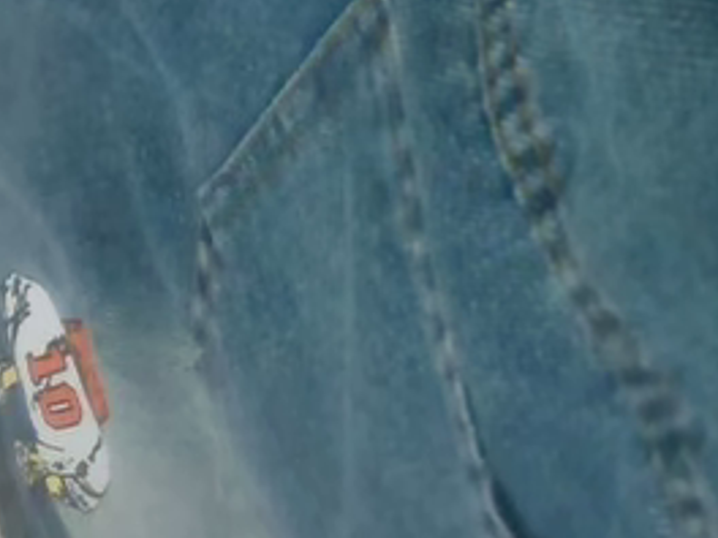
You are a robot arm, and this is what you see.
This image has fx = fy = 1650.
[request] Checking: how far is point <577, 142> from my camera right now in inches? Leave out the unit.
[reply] 7.1
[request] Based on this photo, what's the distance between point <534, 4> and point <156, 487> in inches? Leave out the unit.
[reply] 8.3
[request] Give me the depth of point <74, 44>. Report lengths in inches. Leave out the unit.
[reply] 12.9
